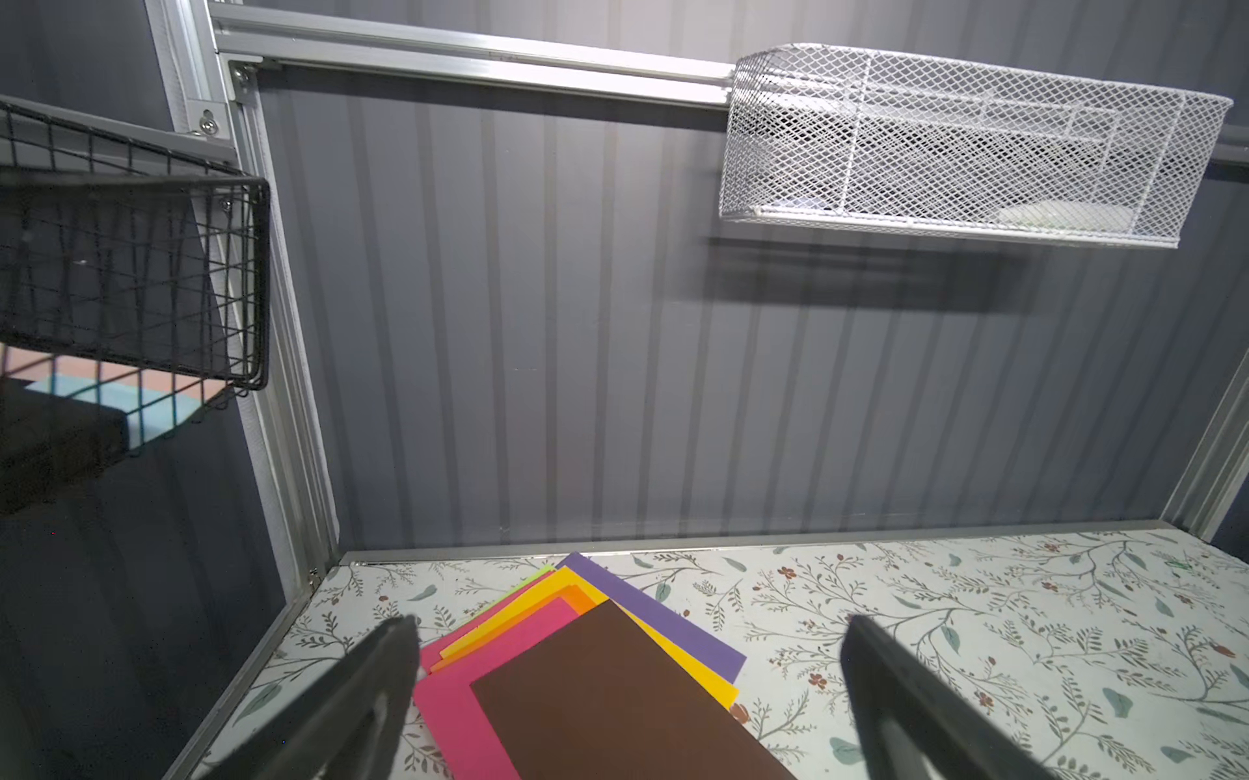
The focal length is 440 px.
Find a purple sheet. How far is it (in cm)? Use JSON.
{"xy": [722, 659], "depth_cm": 39.5}
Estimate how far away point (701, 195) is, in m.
0.443
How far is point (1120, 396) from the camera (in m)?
0.586
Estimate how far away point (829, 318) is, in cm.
50.4
